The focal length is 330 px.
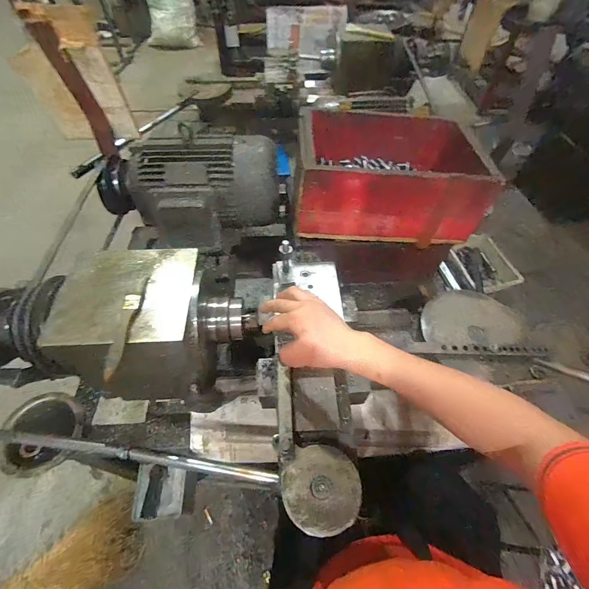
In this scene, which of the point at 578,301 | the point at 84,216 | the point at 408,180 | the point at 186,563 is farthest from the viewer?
the point at 578,301

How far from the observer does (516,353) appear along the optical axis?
21.73 inches

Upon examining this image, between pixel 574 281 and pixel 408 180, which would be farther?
pixel 574 281

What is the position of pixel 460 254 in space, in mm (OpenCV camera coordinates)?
(444, -108, 877)

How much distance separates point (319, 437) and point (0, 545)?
4.331 ft

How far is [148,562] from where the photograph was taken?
106.3cm

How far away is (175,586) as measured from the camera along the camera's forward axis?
1.041 metres

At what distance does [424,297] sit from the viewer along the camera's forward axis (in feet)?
2.648

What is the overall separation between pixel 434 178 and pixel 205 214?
0.432 m

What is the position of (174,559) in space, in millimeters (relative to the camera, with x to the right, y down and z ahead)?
(-394, 874, 1077)

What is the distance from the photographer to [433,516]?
62.4 cm

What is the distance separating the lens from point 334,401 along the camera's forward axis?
1.625 feet

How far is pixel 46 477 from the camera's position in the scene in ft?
4.020

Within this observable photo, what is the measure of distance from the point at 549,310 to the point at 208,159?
6.368 feet

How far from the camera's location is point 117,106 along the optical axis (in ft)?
2.543

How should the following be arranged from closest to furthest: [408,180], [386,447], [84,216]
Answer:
[408,180], [386,447], [84,216]

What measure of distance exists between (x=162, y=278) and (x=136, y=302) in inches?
1.92

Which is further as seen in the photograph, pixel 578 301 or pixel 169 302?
pixel 578 301

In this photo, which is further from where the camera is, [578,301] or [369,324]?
[578,301]

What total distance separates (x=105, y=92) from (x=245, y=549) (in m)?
1.368

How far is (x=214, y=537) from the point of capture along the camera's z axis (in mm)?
1111

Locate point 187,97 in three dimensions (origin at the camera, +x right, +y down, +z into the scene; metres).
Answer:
(-0.379, -0.697, 1.158)

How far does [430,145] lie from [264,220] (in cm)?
41.3
